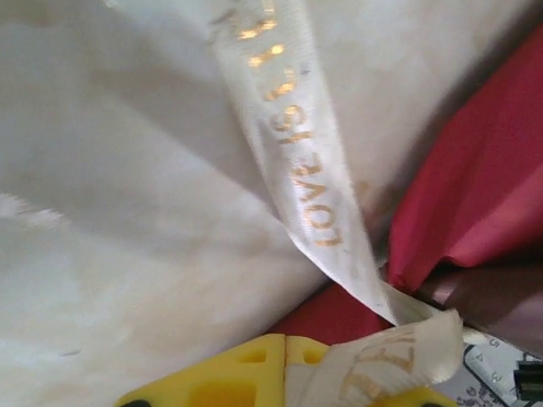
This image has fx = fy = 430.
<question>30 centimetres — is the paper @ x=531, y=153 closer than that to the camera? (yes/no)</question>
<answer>yes</answer>
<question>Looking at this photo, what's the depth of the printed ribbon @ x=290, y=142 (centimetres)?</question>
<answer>Looks like 12.4 centimetres.</answer>
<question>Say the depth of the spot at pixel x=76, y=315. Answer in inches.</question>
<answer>It's 5.3 inches away.</answer>
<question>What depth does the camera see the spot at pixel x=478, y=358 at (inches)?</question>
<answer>22.5 inches from the camera.</answer>
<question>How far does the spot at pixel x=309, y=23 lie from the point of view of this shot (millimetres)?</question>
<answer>Maybe 110 millimetres.</answer>
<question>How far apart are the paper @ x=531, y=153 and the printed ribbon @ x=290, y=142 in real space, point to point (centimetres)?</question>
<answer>They're about 8.7 centimetres apart.</answer>
